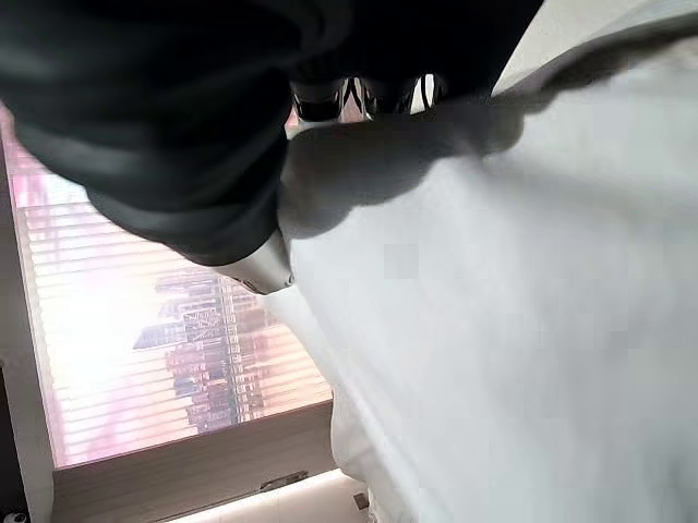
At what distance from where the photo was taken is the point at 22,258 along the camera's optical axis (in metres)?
1.16

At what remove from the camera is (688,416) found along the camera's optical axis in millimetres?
101

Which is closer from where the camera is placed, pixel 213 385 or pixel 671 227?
pixel 671 227

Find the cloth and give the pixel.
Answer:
[525, 306]

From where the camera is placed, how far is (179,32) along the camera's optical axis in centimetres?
4.6

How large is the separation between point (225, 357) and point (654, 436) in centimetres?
145.0

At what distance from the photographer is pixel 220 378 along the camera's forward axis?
1417 mm

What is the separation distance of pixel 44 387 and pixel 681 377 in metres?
1.59

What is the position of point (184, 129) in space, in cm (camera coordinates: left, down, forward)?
(2.3, -2.3, 5.4)

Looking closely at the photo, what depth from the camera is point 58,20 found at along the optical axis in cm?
4.0

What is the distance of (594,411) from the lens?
97 mm

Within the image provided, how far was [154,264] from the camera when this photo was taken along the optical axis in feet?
4.28

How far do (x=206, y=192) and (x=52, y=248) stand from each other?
57.85 inches

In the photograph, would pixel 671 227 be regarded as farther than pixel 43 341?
No

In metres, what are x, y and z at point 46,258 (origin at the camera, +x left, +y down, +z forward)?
(0.975, -0.066, 1.187)

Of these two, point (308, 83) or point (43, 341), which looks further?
point (43, 341)

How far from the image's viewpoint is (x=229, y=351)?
4.663 feet
